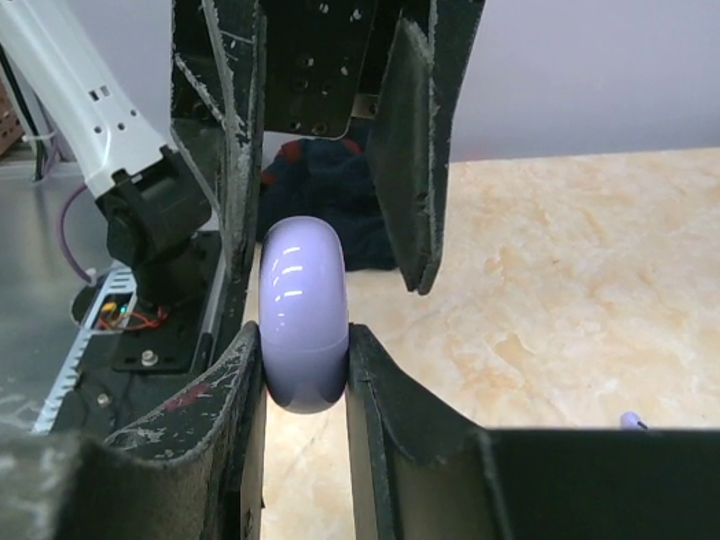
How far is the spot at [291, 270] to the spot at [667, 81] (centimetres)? 77.8 centimetres
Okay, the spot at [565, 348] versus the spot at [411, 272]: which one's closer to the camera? The spot at [411, 272]
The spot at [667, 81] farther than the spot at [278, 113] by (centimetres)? 54.6 centimetres
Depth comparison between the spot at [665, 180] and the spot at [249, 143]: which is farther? The spot at [665, 180]
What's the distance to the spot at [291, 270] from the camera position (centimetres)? 12.1 centimetres
